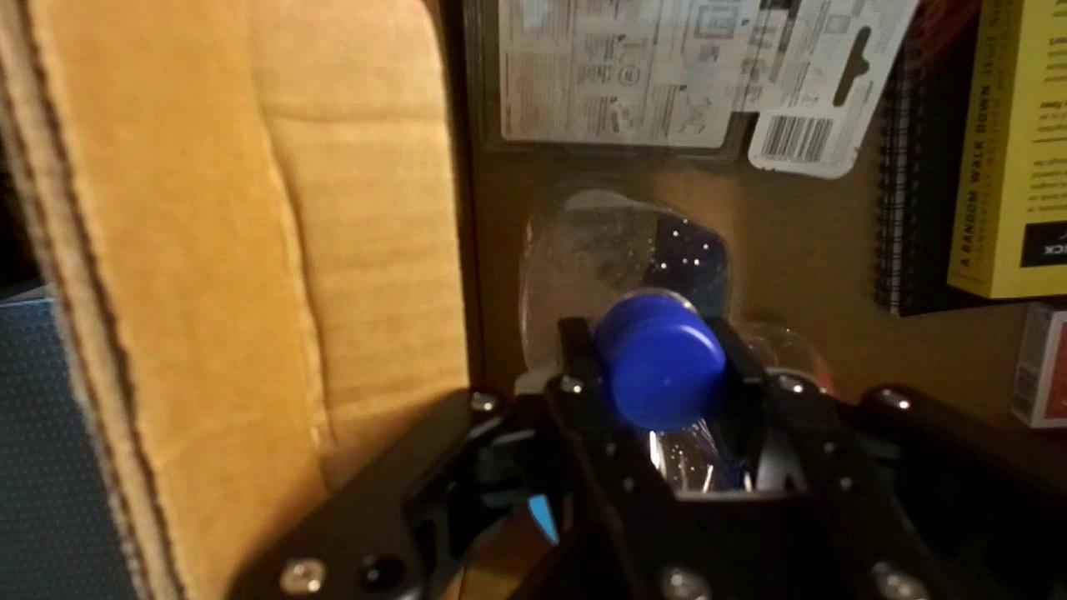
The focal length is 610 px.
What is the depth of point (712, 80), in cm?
26.7
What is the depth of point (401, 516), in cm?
8.9
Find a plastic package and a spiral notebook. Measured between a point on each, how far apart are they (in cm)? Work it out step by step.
Plastic package: pixel (617, 76), depth ≈ 26.6 cm
Spiral notebook: pixel (909, 192), depth ≈ 29.4 cm
Difference across the image ≈ 15.1 cm
Depth difference = 29.4 − 26.6 = 2.8 cm
Total distance = √(difference across the image² + depth difference²) = √(15.1² + 2.8²) = 15.4 cm
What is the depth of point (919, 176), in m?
0.292
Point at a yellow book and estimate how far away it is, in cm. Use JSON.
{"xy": [1016, 151], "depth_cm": 25.9}
